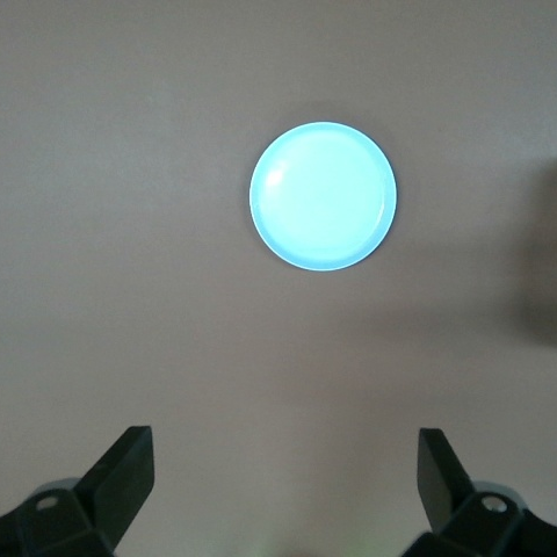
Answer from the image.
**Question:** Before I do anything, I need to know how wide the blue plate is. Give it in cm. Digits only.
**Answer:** 18.7

